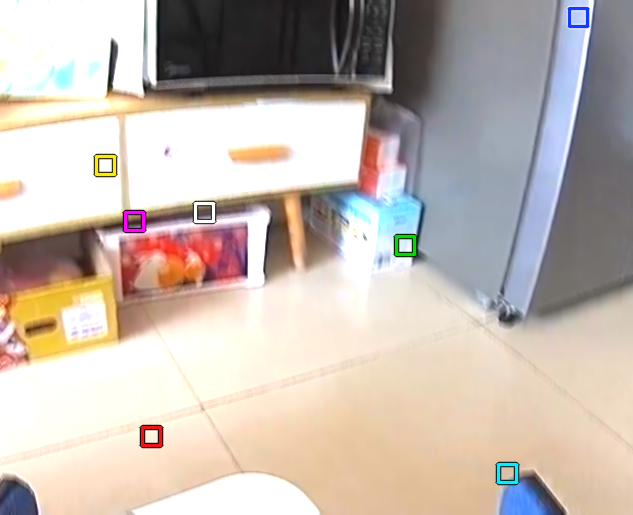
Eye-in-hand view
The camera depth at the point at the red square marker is 76.9 centimeters.
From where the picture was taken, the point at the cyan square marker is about 77.2 centimeters away.
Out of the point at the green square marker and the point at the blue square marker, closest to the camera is the point at the blue square marker.
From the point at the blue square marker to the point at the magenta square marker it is 89.3 centimeters.
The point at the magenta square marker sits 104.4 centimeters from the camera.
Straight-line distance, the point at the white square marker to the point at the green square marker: 47.9 centimeters.
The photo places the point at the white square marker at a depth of 110.3 centimeters.
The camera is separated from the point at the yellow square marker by 90.5 centimeters.
